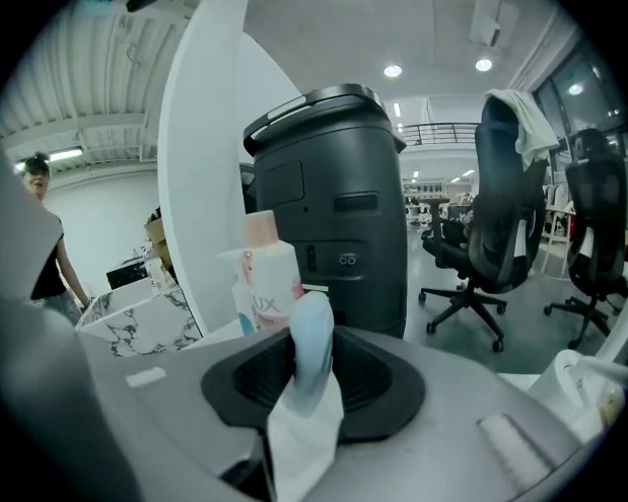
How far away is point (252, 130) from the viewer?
15.93 inches

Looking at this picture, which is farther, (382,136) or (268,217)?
(382,136)

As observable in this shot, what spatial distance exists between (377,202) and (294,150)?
0.293m

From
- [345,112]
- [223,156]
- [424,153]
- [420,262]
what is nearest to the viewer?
[345,112]

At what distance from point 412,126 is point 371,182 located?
19.605ft

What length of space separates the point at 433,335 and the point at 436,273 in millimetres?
927

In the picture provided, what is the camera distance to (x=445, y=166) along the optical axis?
3.629 meters

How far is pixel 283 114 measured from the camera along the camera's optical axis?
34.2cm

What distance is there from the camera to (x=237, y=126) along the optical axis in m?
0.424

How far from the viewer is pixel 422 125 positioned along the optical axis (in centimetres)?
346.5

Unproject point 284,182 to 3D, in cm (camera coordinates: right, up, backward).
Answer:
(-9.4, 22.1, -46.2)

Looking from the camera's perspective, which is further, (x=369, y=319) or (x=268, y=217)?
(x=369, y=319)

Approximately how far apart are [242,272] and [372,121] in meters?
0.486

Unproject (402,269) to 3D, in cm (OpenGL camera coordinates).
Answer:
(27.0, -5.6, -43.0)

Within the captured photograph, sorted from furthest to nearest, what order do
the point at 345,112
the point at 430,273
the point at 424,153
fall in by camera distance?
the point at 424,153 > the point at 430,273 > the point at 345,112

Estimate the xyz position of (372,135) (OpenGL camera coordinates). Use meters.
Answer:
(0.161, 0.316, -0.346)

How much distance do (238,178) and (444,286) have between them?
160.4 centimetres

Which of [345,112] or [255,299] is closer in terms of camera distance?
[255,299]

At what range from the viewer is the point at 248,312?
0.638 ft

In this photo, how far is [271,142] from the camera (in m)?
0.447

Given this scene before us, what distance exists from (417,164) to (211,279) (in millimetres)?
6113

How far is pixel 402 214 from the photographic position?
0.395 metres

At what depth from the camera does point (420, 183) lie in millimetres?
4452
